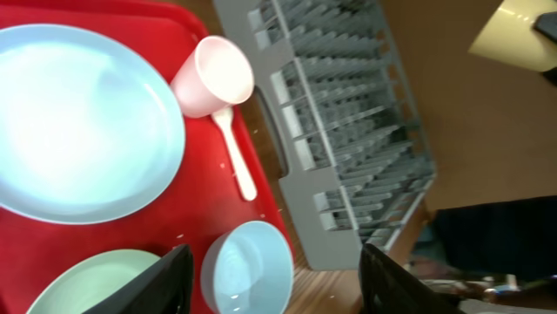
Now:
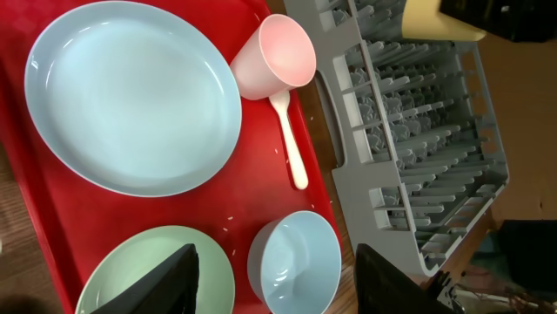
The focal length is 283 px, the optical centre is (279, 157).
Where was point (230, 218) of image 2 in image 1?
[179, 236]
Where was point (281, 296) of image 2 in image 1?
[237, 307]
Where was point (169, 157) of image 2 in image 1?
[110, 181]
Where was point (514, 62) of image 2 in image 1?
[429, 72]
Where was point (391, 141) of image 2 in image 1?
[328, 148]
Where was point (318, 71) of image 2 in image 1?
[257, 88]
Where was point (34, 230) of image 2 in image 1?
out of view
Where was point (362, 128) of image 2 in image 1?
[303, 138]
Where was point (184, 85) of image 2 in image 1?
[123, 106]
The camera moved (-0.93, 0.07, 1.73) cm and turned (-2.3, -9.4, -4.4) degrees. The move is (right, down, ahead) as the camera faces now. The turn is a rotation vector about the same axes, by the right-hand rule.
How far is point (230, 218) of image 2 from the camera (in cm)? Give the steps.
In image 1: (179, 236)
Lens distortion: small
With the camera's turn undone = (179, 236) rotated by (2.3, 9.4, 4.4) degrees = (225, 215)
Disparity in x = 225 - 230 = -5 px, too small to triangulate
Depth ~ 31.2 cm
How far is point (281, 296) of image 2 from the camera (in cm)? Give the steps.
In image 1: (237, 307)
Lens distortion: small
With the camera's turn undone = (237, 307) rotated by (2.3, 9.4, 4.4) degrees = (274, 289)
Disparity in x = 274 - 281 = -7 px, too small to triangulate
Depth ~ 33.4 cm
